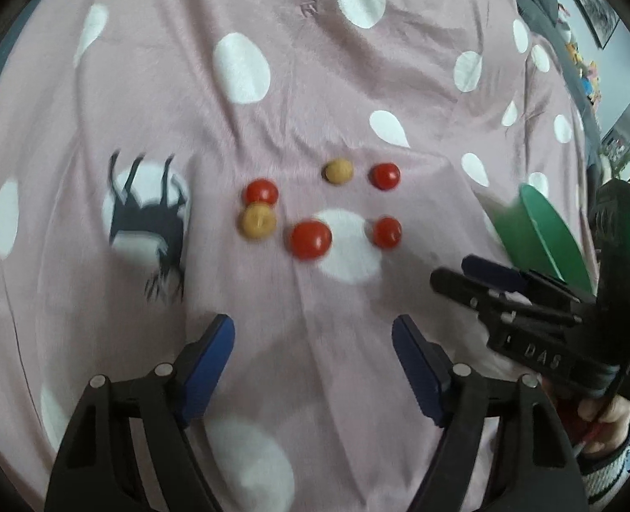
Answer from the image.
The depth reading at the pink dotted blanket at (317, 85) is 22 centimeters.
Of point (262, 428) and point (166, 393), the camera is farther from point (262, 428).
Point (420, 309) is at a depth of 19 centimeters.
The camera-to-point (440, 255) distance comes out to 23 centimeters.
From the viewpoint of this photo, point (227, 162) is 17 centimeters away.
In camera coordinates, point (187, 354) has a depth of 8 centimeters.
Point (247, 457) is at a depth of 9 centimeters.
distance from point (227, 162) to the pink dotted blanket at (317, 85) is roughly 14 centimeters
